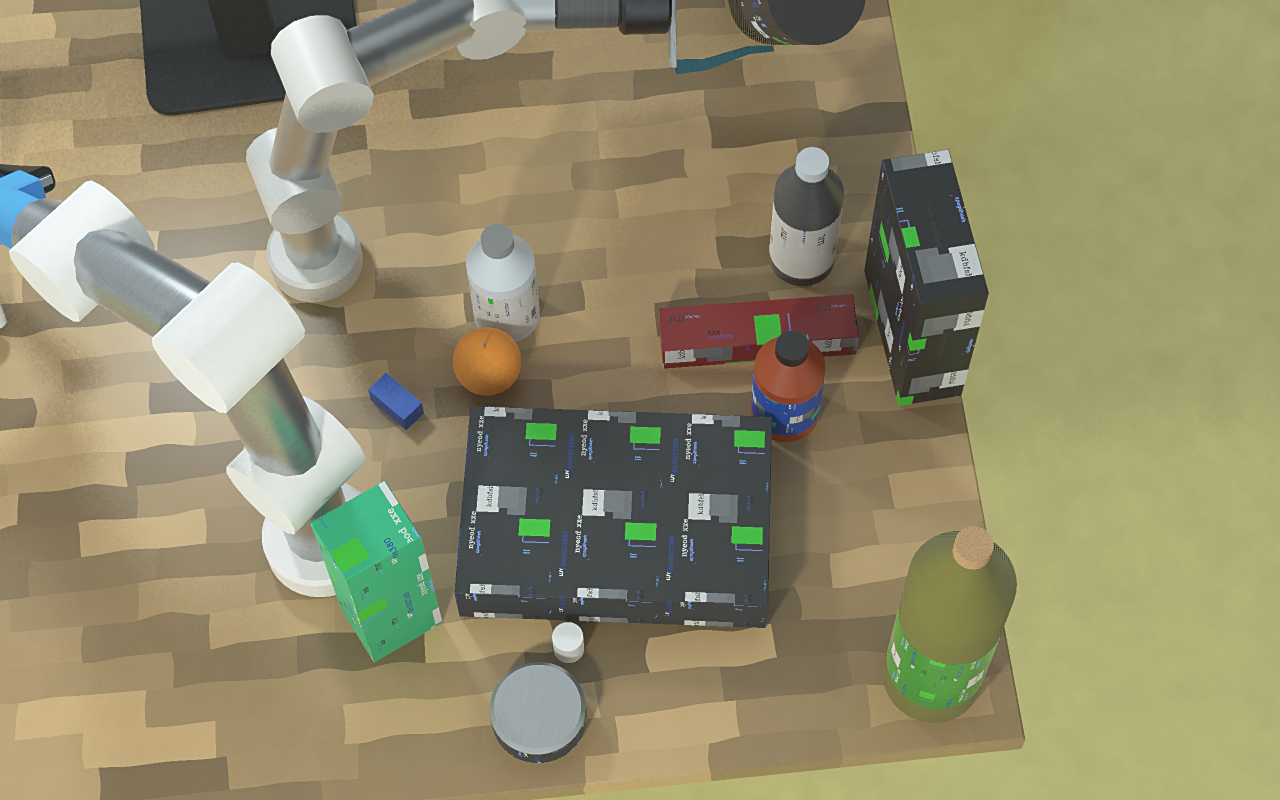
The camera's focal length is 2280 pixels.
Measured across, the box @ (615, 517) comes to 0.19 meters.
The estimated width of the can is 0.08 meters.
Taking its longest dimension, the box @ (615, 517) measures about 0.28 meters.
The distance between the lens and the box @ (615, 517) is 2.05 meters.
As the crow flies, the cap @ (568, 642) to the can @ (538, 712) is 0.07 meters.
